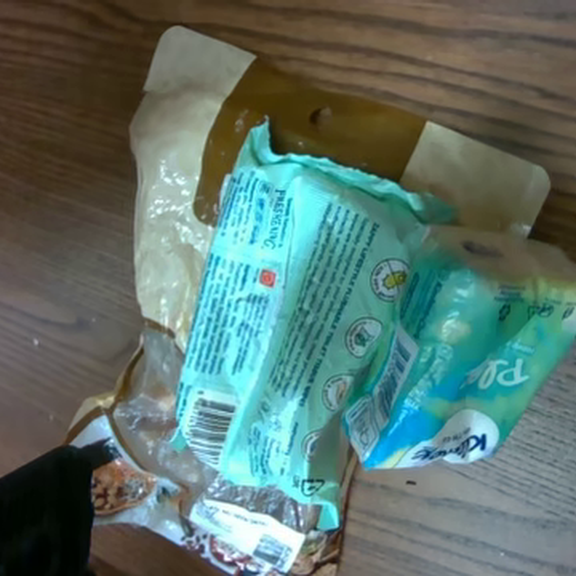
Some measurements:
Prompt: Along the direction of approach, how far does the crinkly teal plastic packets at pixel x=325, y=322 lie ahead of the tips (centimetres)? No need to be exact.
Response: 7 cm.

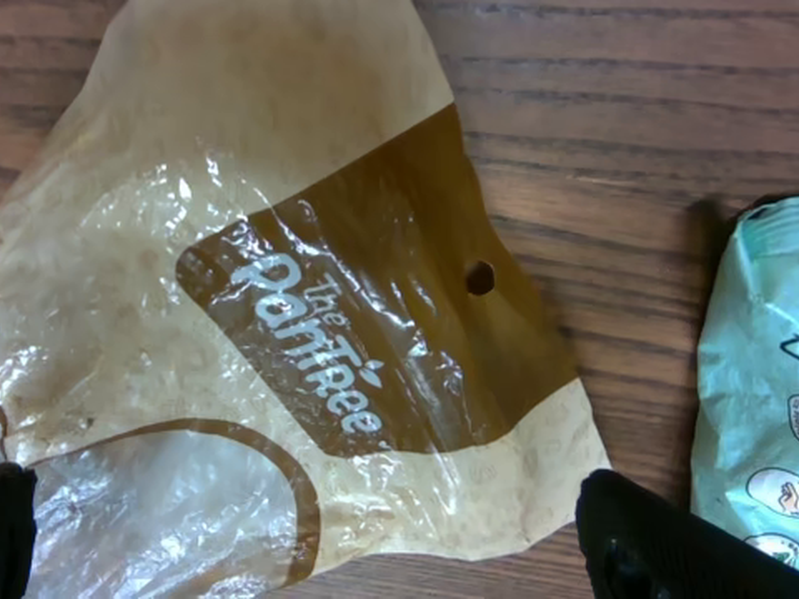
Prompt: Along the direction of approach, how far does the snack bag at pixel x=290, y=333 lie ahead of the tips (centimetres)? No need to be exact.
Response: 2 cm.

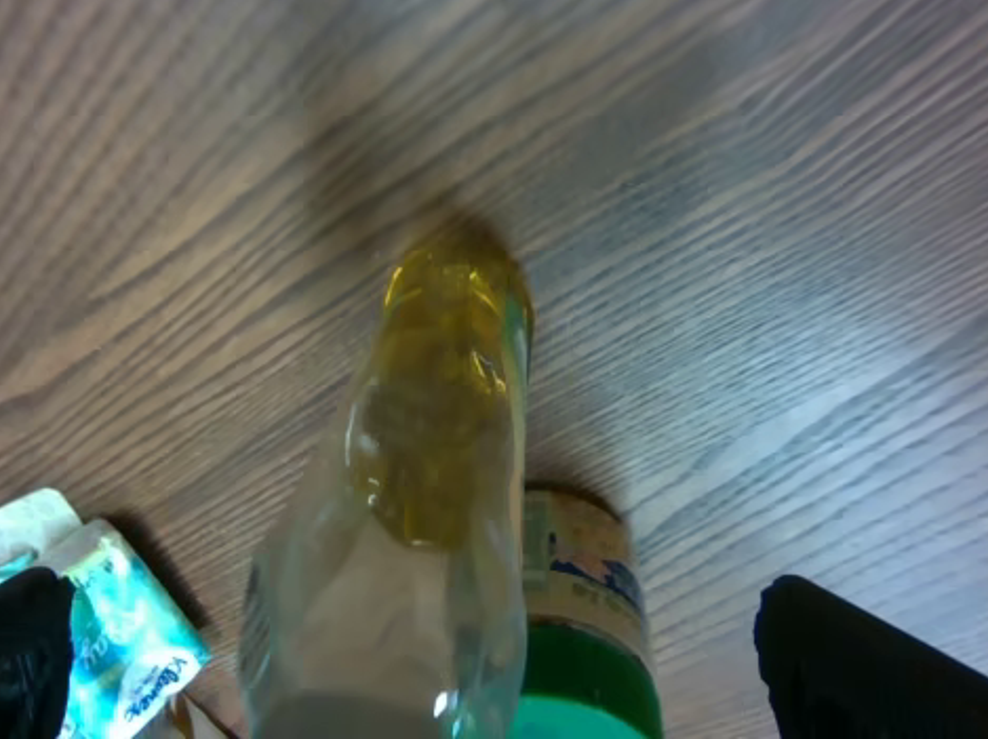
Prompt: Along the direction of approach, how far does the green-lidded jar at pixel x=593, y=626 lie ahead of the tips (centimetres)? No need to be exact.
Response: 6 cm.

